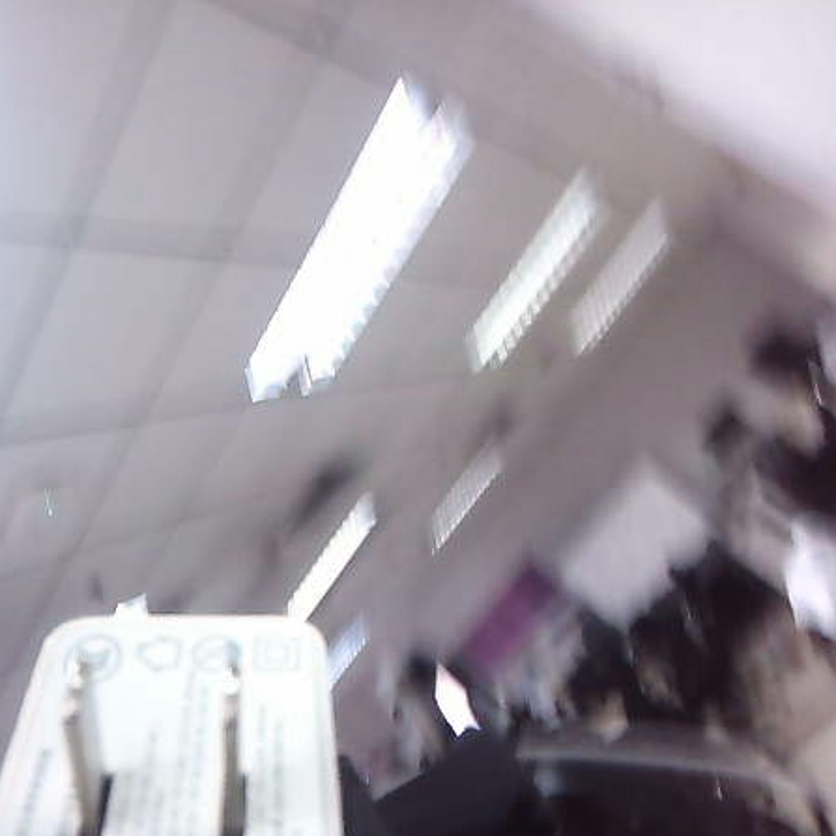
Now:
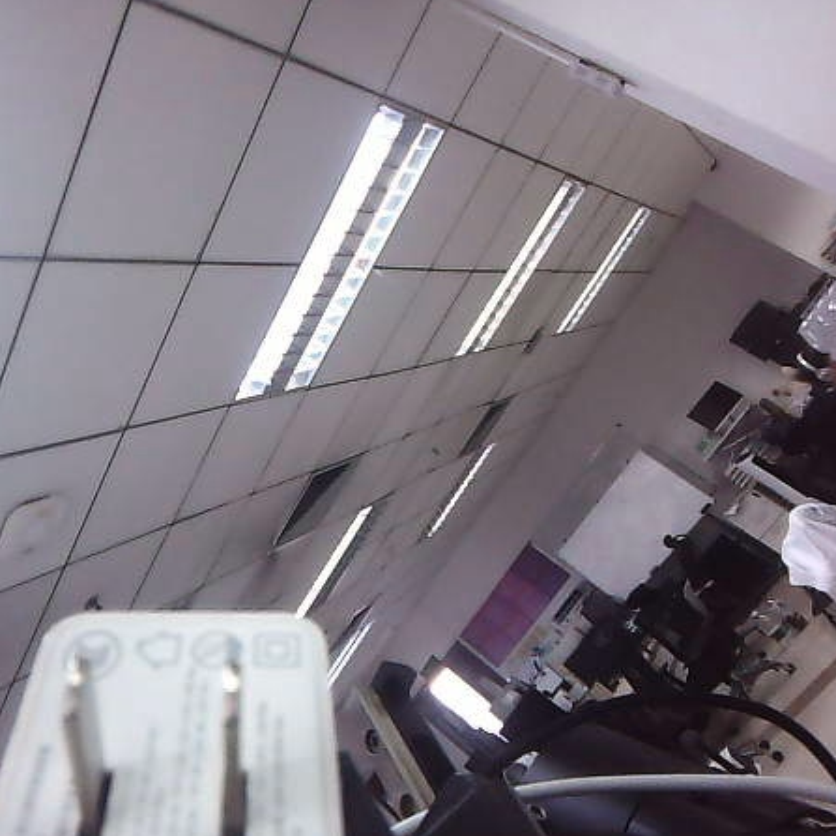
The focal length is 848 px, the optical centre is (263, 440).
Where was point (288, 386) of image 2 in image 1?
[304, 391]
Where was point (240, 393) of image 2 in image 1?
[256, 395]
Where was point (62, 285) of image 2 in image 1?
[88, 276]
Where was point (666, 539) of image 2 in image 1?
[671, 572]
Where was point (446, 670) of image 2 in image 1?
[440, 686]
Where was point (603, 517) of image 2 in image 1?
[608, 542]
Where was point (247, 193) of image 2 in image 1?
[277, 196]
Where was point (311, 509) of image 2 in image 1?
[317, 515]
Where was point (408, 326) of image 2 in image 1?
[426, 339]
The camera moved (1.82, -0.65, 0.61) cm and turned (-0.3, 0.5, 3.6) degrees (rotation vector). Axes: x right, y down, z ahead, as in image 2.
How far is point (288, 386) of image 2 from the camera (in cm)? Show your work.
Same point in image 1: (304, 391)
Lens distortion: small
With the camera's turn undone = (304, 391) rotated by (0.3, -0.5, -3.6) degrees = (293, 384)
Disparity in x = 293 − 288 = 5 px, too small to triangulate
Estimated depth ≈ 337.6 cm
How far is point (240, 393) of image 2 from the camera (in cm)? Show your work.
Same point in image 1: (256, 395)
Lens distortion: small
With the camera's turn undone = (256, 395) rotated by (0.3, -0.5, -3.6) degrees = (246, 391)
Disparity in x = 246 − 240 = 6 px, too small to triangulate
Estimated depth ≈ 310.1 cm
